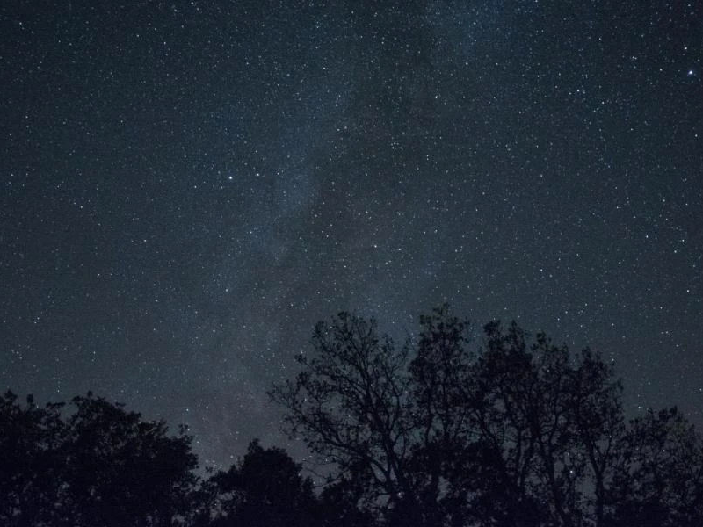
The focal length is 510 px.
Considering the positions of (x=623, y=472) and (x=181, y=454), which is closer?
(x=623, y=472)

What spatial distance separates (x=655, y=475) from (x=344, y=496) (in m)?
11.5

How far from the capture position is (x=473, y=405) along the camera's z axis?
1821cm

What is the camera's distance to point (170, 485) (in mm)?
23026

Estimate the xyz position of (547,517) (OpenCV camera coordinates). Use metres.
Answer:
(6.57, 8.54, 17.02)

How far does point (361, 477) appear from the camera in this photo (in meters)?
18.2

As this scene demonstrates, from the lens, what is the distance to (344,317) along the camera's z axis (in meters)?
19.3

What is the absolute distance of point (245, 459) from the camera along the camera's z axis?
74.8ft

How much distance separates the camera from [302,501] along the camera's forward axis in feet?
69.2

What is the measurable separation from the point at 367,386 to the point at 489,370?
14.5 feet

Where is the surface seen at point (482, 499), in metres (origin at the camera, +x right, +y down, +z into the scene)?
(4.53, 8.17, 17.54)

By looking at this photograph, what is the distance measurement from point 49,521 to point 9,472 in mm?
2799

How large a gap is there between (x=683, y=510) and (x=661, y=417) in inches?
156

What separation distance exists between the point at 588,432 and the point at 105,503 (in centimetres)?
1933

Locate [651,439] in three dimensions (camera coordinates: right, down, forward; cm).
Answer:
(1106, 653, 1874)

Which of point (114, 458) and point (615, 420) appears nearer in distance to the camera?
point (615, 420)

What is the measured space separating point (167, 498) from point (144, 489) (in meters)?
1.41

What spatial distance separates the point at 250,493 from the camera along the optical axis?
22.0m

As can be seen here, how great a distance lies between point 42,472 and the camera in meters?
22.1

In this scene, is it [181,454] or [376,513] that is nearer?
[376,513]

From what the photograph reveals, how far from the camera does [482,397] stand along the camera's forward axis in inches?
717
